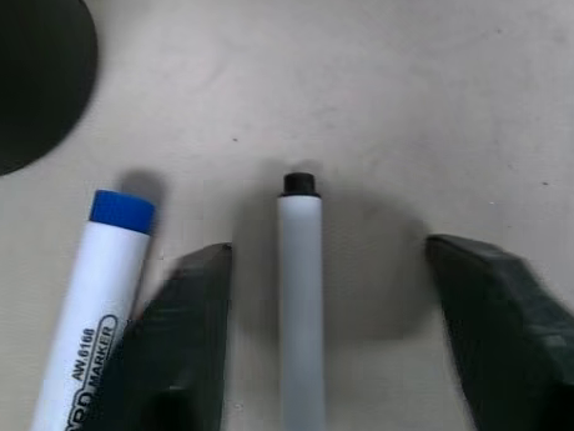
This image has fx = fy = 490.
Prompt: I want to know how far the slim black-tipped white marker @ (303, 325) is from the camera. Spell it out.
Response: Eleven centimetres

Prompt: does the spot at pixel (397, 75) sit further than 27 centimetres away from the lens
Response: No

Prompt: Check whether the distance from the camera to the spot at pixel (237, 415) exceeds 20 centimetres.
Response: No

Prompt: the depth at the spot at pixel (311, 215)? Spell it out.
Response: Eleven centimetres

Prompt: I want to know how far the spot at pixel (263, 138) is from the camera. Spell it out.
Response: Twelve centimetres

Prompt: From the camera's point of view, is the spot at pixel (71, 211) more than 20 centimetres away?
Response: No

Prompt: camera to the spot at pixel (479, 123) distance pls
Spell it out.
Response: Twelve centimetres

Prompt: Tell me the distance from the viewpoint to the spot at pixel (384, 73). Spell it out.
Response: Twelve centimetres

